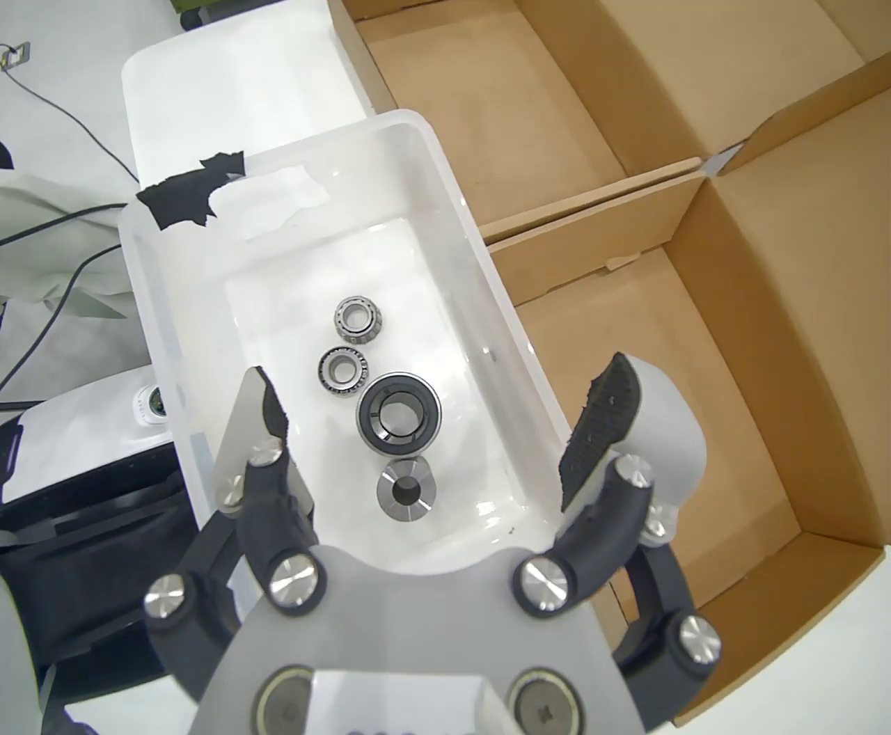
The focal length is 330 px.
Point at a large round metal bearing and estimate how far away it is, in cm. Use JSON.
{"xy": [397, 412], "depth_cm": 21.3}
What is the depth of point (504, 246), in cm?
21.9
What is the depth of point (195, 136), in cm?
30.1
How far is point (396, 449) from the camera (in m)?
0.198
